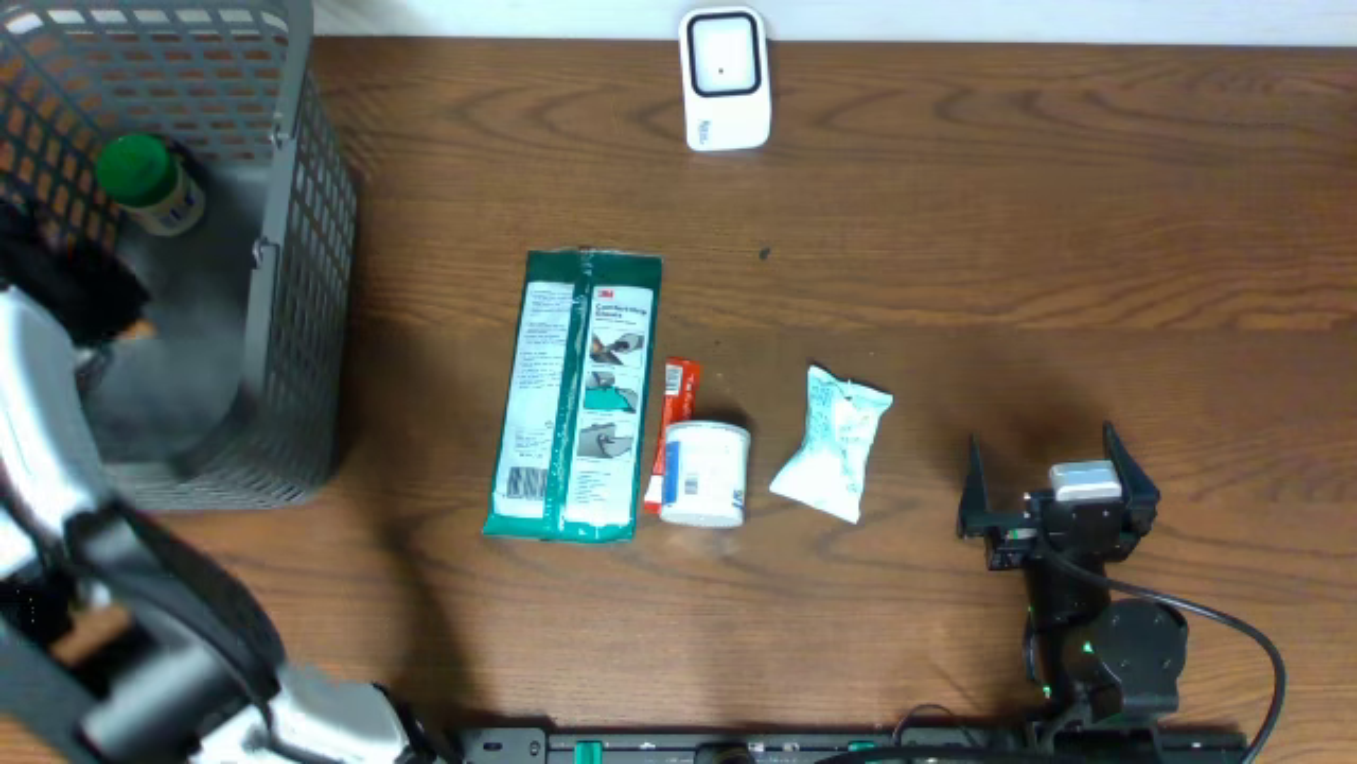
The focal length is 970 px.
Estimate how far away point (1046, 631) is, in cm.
68.4
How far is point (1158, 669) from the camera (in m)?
0.586
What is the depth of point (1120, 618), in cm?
60.0
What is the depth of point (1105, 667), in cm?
59.7
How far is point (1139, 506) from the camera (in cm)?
70.9
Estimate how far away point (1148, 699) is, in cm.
57.9
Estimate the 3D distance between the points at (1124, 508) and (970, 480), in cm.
11.6
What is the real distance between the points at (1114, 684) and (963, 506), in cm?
16.4
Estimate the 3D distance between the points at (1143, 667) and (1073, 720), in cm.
7.7
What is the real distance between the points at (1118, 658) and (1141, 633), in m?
0.023
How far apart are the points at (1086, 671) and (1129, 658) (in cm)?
3.9
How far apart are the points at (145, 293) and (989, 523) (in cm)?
65.4
